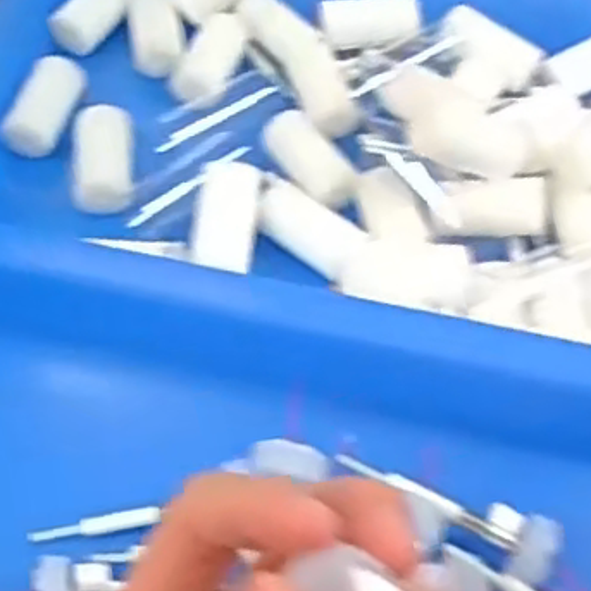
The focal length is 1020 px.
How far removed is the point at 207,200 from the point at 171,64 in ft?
0.304

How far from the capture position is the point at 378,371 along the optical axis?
0.964 feet

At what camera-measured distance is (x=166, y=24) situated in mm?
431

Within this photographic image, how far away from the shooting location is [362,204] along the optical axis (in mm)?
377

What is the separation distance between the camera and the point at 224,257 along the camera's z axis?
1.163ft

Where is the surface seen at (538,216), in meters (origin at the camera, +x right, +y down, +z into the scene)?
(0.088, -0.029, 0.368)

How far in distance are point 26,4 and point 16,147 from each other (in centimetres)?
7.6

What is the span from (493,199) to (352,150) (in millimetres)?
61

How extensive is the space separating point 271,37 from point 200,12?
0.104 feet

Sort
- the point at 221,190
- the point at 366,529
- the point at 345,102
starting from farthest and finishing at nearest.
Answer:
the point at 345,102, the point at 221,190, the point at 366,529

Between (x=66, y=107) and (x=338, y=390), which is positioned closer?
(x=338, y=390)

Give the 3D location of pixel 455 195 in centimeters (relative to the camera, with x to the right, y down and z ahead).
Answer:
(5.8, -3.6, 36.7)

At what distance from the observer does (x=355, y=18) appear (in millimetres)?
431

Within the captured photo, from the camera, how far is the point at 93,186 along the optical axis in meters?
0.377

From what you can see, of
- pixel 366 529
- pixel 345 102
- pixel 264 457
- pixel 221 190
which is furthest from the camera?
pixel 345 102

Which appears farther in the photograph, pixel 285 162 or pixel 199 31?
pixel 199 31

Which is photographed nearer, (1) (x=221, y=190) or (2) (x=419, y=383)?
(2) (x=419, y=383)

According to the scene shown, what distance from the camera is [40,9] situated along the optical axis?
434mm

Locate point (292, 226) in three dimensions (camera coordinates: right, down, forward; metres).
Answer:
(-0.001, -0.025, 0.367)

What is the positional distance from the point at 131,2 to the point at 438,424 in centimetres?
24.9

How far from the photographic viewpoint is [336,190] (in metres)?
0.379

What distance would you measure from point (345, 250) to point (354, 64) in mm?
114

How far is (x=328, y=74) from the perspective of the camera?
41.8 centimetres
